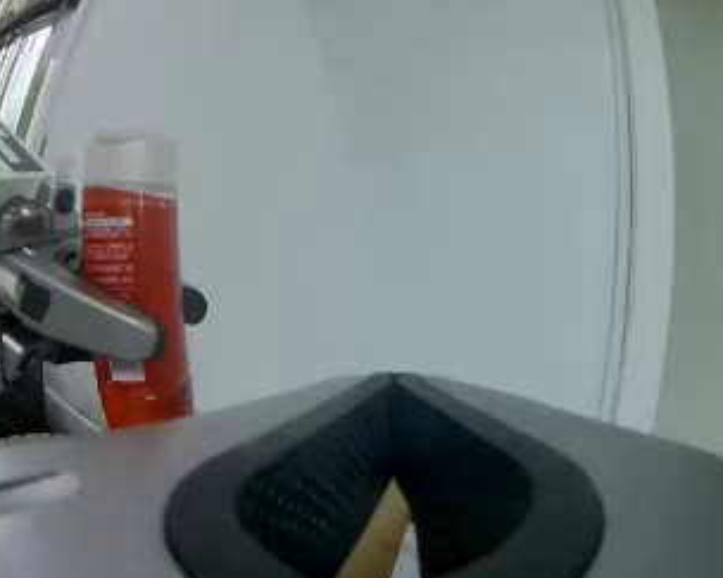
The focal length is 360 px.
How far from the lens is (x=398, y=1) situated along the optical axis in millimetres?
772

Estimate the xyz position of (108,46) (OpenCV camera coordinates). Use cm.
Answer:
(-109.5, -93.8, 112.0)

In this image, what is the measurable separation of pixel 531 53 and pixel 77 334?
3.173 ft

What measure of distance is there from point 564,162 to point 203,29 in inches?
47.20

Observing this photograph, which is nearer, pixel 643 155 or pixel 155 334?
pixel 155 334

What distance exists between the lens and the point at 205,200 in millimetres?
965

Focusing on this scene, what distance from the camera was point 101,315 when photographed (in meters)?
0.171

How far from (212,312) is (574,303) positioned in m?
0.896

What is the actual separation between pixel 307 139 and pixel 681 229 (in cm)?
103.6

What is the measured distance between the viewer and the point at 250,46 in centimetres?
91.0

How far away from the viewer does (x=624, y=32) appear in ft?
1.953

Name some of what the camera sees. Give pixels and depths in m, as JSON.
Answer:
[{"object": "bottle", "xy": [131, 291], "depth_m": 0.186}]

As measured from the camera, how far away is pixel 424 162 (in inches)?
30.86

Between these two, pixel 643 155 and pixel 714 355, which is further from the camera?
pixel 714 355

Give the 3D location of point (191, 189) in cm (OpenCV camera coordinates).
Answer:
(-50.2, -27.4, 97.9)

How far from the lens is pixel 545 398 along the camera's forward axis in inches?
29.00

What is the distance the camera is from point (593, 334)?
27.61 inches

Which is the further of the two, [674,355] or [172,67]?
[172,67]
